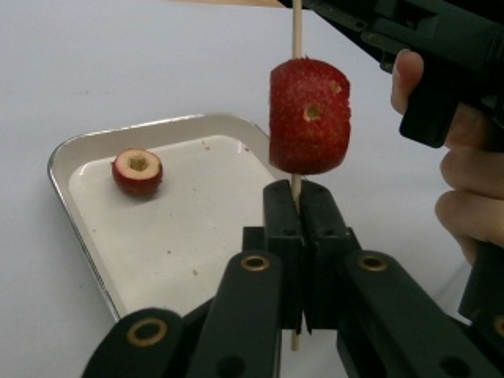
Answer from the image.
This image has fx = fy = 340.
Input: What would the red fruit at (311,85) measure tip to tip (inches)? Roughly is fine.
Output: Somewhere around 1 in.
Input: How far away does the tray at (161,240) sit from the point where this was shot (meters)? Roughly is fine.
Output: It's roughly 0.20 m from the lens.
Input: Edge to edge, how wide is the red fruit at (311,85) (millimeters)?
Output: It's about 21 mm across.
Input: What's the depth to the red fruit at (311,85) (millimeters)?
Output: Estimated at 83 mm.
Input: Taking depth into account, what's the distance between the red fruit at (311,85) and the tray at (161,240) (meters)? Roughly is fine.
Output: The distance is about 0.14 m.
